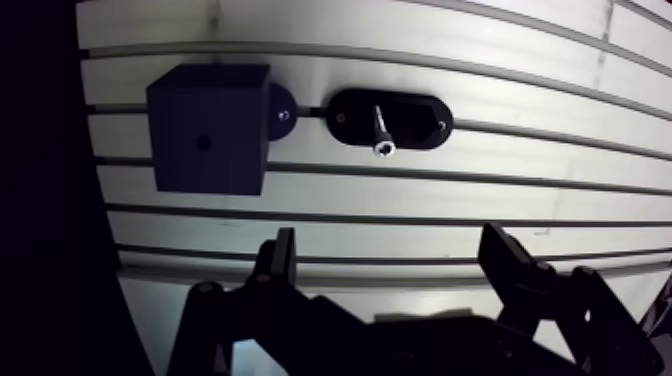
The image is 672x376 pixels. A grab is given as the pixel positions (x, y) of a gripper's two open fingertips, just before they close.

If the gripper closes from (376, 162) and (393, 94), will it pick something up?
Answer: Yes

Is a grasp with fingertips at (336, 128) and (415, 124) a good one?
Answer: Yes

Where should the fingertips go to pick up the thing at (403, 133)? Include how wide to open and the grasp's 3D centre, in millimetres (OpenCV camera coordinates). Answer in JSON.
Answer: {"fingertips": [[378, 167], [385, 84]], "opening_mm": 67, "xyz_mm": [46, -48, 283]}

